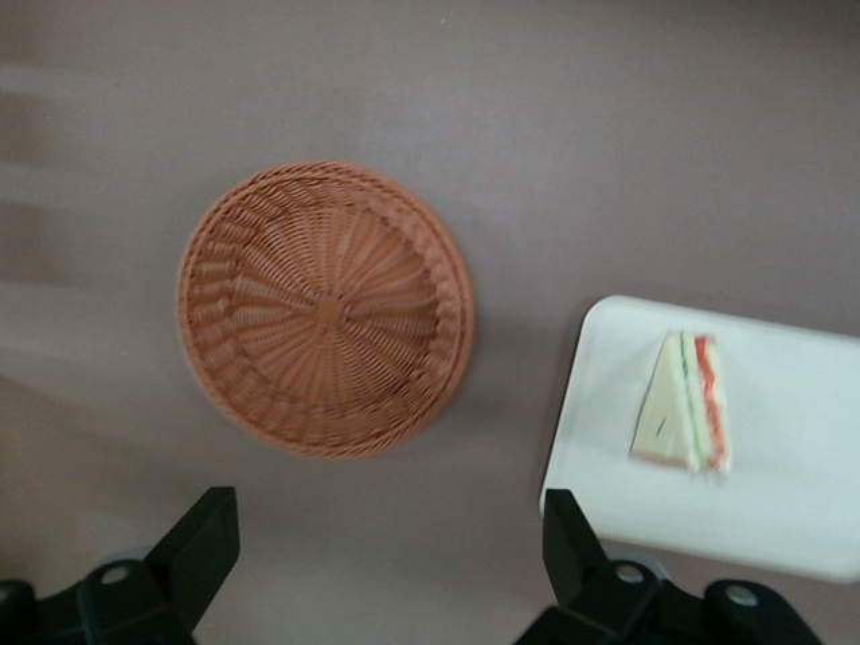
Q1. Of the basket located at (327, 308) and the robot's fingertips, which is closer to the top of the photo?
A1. the basket located at (327, 308)

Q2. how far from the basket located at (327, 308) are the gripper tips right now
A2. 0.404 metres

